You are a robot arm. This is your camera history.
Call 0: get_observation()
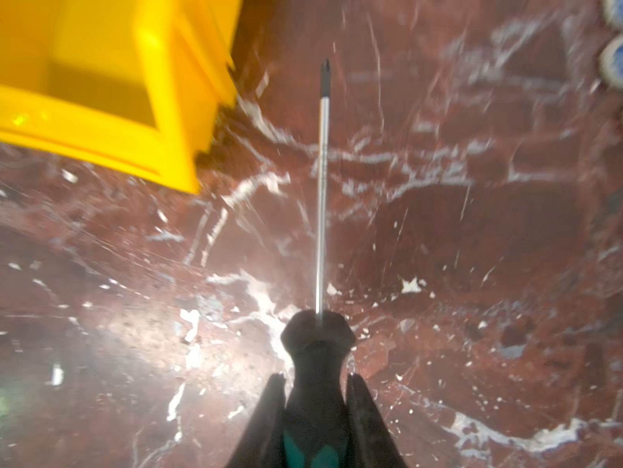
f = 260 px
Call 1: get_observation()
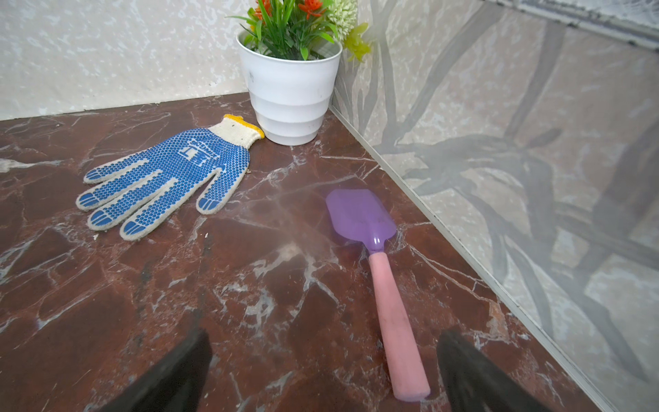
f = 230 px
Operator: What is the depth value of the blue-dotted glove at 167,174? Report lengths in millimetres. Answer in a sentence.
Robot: The distance between the camera and the blue-dotted glove at 167,174 comes out to 283 millimeters.
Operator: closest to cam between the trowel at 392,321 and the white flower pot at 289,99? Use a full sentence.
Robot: Looking at the trowel at 392,321 and the white flower pot at 289,99, what sits nearer the lens is the trowel.
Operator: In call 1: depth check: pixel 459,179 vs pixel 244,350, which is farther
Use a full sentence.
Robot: Looking at pixel 459,179 and pixel 244,350, the one further back is pixel 459,179.
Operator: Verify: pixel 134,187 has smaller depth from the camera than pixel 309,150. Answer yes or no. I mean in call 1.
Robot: yes
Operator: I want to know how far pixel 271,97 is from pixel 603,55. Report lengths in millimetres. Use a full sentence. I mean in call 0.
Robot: Measured in 3D, the distance from pixel 271,97 to pixel 603,55 is 214 millimeters.
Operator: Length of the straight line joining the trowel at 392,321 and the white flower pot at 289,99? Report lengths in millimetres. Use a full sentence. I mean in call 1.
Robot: The estimated distance from the white flower pot at 289,99 to the trowel at 392,321 is 251 millimeters.
